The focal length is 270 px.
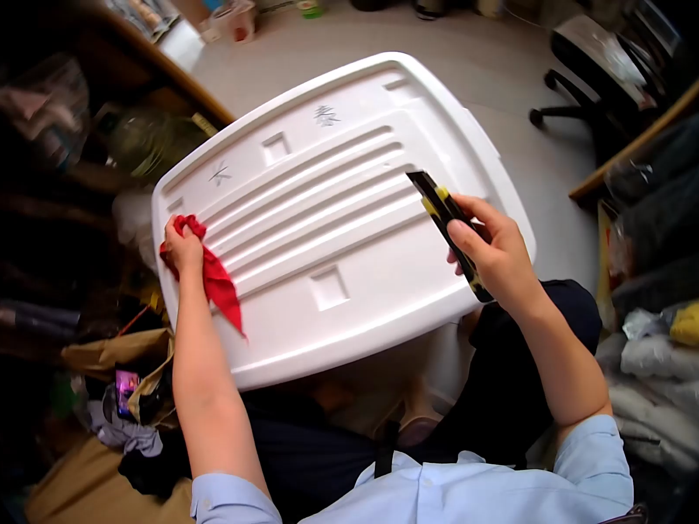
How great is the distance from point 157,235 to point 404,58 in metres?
0.63

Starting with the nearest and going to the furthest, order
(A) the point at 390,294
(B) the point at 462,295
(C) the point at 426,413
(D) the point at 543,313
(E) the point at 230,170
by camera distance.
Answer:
1. (D) the point at 543,313
2. (B) the point at 462,295
3. (A) the point at 390,294
4. (E) the point at 230,170
5. (C) the point at 426,413

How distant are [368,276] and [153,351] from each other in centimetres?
50.6

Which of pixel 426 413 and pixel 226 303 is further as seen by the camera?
pixel 426 413

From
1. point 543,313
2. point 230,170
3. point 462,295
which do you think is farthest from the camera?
point 230,170

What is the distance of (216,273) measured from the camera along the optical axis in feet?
1.45

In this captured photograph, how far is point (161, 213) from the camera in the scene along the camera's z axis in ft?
1.60

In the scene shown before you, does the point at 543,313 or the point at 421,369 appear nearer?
the point at 543,313

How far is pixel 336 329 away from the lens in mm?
404

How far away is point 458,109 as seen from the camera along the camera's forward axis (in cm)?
38.2

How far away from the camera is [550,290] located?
11.18 inches

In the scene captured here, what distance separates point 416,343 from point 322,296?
20.48 inches

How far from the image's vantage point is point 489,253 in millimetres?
212

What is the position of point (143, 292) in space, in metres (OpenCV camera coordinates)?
(-0.806, 0.118, 0.817)

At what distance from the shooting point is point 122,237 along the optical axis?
65.6cm

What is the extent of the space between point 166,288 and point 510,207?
2.103 feet

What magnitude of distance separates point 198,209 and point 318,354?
0.38m

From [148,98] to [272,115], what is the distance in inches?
18.94

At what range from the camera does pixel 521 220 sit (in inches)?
13.56

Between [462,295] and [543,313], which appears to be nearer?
[543,313]

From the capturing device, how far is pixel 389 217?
401mm

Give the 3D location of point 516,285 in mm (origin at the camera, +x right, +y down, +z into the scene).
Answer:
(145, 19, 199)

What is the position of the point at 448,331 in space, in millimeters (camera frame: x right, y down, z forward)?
(309, 215, 771)
